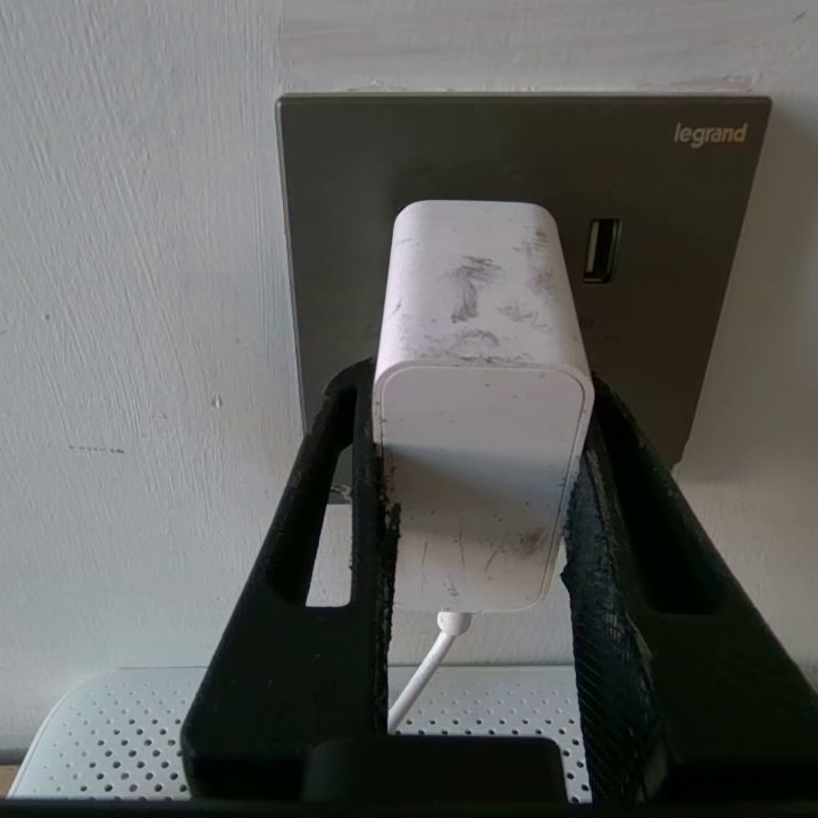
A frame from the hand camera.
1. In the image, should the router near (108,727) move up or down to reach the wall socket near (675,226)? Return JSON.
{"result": "up"}
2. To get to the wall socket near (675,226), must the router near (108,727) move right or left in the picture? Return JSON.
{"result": "right"}
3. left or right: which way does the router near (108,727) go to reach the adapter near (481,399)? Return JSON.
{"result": "right"}
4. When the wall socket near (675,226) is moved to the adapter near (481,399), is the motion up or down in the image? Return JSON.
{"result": "down"}
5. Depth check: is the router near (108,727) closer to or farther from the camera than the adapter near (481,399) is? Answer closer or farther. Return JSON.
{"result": "farther"}
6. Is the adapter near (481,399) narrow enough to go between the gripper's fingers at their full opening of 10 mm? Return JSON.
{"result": false}
